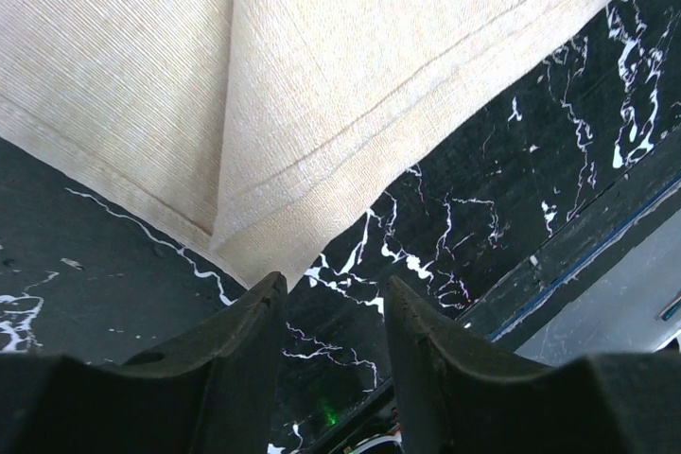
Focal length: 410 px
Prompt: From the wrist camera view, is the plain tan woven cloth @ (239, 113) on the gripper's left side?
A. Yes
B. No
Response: A

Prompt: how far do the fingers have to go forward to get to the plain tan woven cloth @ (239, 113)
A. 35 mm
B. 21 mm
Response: A

